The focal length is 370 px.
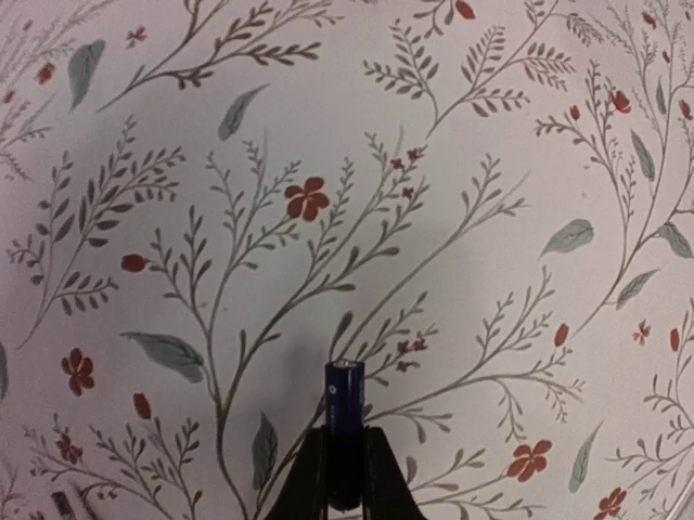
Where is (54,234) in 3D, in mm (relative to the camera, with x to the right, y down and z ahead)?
(-109, -8, 110)

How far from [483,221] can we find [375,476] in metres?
0.084

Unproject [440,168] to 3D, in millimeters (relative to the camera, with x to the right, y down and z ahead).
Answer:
(32, -28, 117)

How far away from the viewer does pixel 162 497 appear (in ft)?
0.343

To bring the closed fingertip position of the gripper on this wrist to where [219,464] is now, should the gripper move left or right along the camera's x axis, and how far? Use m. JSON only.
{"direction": "left", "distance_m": 0.042}

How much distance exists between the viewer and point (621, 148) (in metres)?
0.121

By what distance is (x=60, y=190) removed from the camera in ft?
0.366

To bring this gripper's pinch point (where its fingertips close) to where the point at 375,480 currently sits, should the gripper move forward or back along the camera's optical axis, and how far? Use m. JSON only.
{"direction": "back", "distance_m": 0.025}

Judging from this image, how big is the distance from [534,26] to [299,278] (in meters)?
0.142

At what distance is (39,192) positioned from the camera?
11.1cm

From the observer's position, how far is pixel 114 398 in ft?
0.351

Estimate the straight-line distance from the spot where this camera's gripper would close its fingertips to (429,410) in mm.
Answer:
33

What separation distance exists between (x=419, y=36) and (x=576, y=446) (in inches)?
6.64

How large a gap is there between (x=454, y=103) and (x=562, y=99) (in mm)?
49

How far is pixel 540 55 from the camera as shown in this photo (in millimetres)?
122

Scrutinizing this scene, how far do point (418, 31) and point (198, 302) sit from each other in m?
0.124

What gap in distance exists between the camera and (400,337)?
112 mm

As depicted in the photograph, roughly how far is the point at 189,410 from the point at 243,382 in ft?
0.073

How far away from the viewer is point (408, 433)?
110 mm

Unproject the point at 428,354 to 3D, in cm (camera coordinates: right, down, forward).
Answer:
(2.7, 3.2, 11.2)

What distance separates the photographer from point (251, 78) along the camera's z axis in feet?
0.383

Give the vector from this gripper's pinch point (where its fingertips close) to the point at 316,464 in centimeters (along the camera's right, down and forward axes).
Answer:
(-0.7, -0.6, -1.9)
